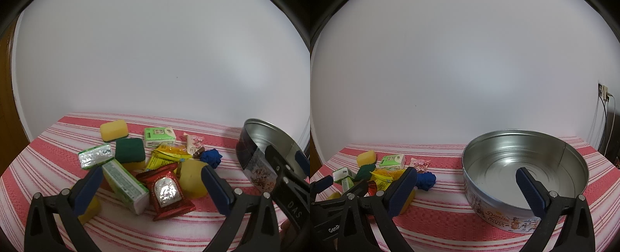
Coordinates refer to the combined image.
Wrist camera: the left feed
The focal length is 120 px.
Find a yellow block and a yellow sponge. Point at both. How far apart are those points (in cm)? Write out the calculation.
Yellow block: at (191, 178), depth ≈ 16.4 cm
Yellow sponge: at (113, 129), depth ≈ 29.1 cm
Offset across the image ≈ 17.3 cm
Depth offset = 29.1 − 16.4 = 12.7 cm
Total distance = √(offset across the image² + depth offset²) = √(17.3² + 12.7²) = 21.5 cm
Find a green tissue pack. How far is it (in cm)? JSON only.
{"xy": [126, 183], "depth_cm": 13.0}
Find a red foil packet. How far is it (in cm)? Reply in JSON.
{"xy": [167, 191], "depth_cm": 13.8}
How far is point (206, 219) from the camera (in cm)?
12.8
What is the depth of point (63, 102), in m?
0.469
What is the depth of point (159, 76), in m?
0.349
